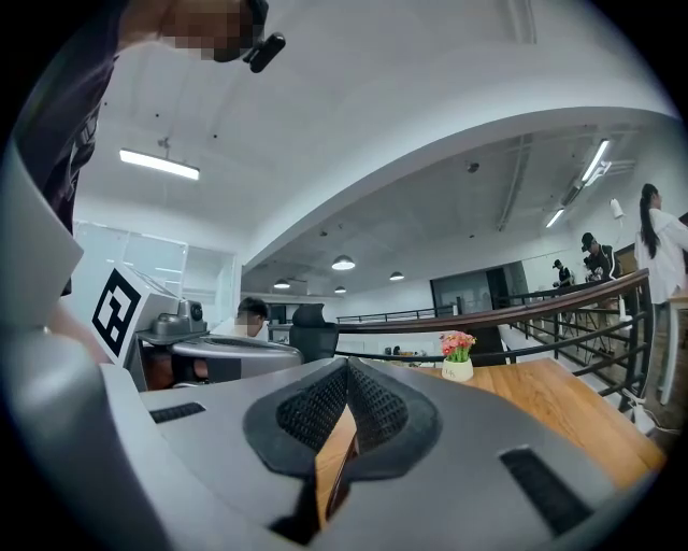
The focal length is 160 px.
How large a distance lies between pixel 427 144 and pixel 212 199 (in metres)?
4.23

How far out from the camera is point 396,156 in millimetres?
1178

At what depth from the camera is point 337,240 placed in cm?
537.4

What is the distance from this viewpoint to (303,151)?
7.686 feet

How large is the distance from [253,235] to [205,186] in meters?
1.57

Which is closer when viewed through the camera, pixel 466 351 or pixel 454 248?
pixel 466 351

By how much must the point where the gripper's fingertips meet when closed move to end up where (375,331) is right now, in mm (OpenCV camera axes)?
(215, 333, 988)

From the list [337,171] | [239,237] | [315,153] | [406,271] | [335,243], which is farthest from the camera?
[406,271]

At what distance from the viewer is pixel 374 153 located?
52.85 inches

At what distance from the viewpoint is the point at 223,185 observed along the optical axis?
113.06 inches

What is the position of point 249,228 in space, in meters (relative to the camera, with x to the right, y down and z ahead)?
(-2.322, -1.161, 3.533)

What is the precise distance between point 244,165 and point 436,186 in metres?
4.23

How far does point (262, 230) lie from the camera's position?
9.476 feet

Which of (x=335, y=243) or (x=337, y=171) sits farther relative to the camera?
(x=335, y=243)

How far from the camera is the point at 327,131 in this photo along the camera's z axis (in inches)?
78.43

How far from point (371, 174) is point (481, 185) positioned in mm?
3761

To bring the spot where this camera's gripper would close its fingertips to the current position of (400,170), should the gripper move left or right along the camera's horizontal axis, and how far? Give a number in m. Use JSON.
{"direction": "right", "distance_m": 0.498}

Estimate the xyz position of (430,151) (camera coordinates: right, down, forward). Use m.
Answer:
(0.691, -1.026, 1.050)

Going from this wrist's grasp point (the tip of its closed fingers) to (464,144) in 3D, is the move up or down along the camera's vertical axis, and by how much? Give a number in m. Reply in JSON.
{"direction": "up", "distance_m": 1.123}

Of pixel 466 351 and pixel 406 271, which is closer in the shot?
pixel 466 351

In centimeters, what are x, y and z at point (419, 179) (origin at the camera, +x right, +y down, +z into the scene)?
(161.0, -212.5, 306.8)

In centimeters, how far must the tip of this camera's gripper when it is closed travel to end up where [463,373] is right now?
71.4

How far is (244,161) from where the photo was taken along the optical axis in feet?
8.27

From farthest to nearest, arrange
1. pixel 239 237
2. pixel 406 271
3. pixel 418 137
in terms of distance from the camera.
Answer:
pixel 406 271
pixel 239 237
pixel 418 137

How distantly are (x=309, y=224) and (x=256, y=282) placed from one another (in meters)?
4.93

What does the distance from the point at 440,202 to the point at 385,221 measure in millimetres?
1610

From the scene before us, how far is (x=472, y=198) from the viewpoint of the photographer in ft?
11.55
